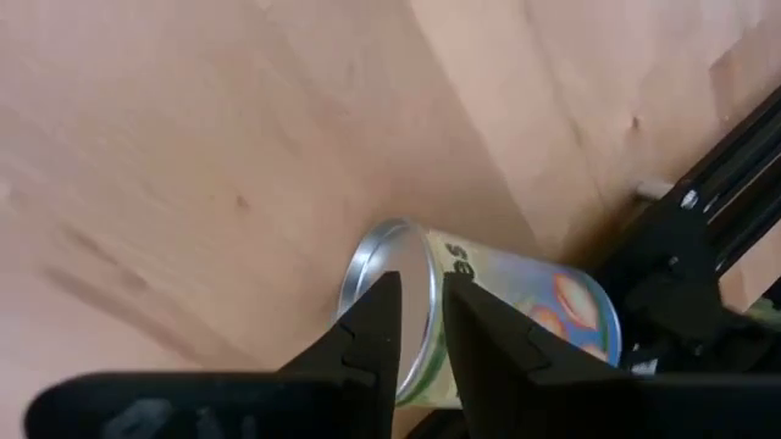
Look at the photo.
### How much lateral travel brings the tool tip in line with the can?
right: 0.4 cm

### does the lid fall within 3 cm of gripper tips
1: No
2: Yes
1

